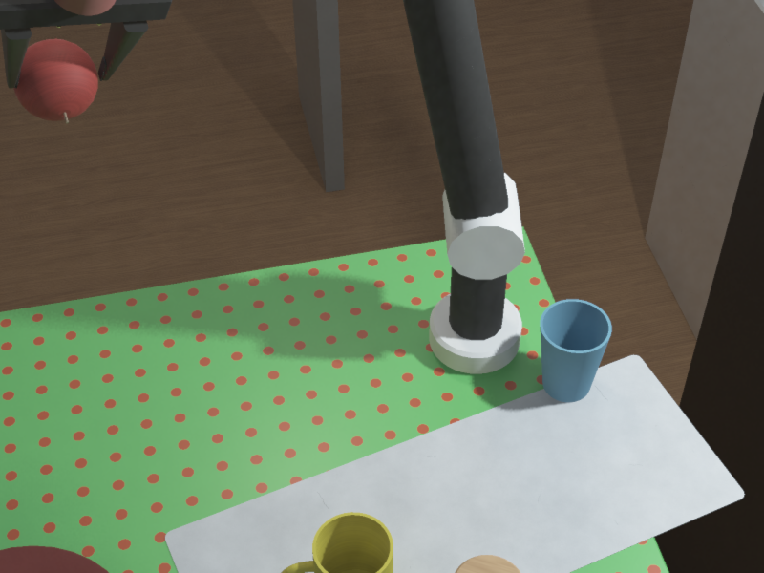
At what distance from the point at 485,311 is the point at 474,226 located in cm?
14.0

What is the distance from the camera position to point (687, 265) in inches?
99.31

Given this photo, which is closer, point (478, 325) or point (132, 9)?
point (132, 9)

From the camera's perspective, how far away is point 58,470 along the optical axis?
1.335 meters

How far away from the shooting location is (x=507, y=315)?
56.25 inches

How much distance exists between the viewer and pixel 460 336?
4.619ft

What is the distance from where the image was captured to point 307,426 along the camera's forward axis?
4.500ft

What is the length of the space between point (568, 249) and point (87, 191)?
1.052 m

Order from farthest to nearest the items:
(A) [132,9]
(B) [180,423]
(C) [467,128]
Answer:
(B) [180,423]
(C) [467,128]
(A) [132,9]

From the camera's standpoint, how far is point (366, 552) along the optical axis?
1.223m

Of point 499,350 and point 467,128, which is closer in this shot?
point 467,128

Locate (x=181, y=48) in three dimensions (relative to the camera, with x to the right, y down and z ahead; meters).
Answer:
(-0.491, -0.585, 3.184)

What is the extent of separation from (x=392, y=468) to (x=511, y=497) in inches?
4.94

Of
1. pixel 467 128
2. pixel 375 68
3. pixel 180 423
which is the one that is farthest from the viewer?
pixel 375 68

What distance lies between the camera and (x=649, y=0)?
3.308m

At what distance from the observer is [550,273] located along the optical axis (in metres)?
2.666

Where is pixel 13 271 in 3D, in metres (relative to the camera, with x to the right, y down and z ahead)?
(-0.760, -0.031, 2.677)

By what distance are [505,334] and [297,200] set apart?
4.799 feet

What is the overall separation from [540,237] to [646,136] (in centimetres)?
42.0

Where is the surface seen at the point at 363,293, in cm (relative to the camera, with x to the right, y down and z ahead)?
(-2.2, 0.8, 149.9)

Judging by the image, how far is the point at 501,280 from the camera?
1.349 m

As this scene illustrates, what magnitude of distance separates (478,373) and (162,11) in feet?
1.775

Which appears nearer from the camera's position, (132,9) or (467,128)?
(132,9)
